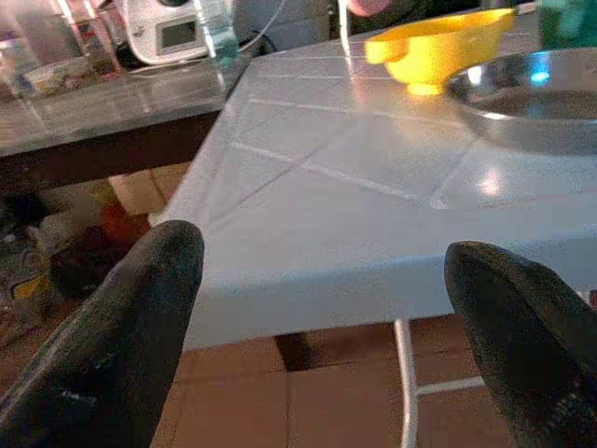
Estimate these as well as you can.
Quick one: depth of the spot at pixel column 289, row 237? Approximately 21.0 cm.
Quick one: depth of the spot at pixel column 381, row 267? Approximately 18.1 cm.
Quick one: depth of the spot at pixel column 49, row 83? Approximately 94.0 cm.
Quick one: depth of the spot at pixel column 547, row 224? Approximately 17.9 cm.
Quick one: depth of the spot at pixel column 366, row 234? Approximately 19.9 cm.
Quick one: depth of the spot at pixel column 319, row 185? Approximately 25.7 cm.
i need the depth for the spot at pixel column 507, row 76 Close to 31.6 cm.
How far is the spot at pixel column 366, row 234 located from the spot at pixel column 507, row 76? Best guess: 22.3 cm.
